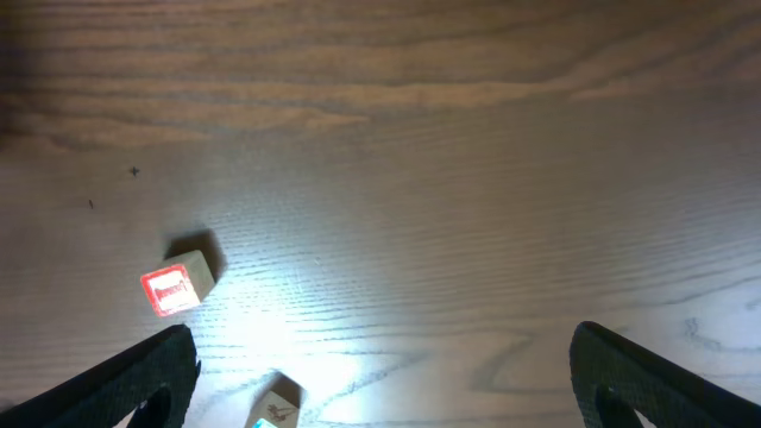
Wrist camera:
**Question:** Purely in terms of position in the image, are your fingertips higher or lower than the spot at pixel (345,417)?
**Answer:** The fingertips are higher in the image.

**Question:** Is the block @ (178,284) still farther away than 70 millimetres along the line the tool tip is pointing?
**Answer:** Yes.

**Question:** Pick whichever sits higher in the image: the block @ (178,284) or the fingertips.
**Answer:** The block @ (178,284) is higher in the image.

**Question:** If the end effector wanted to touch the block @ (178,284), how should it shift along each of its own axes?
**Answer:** It's 12.7 centimetres left, 7.3 centimetres down and 13.1 centimetres forward.

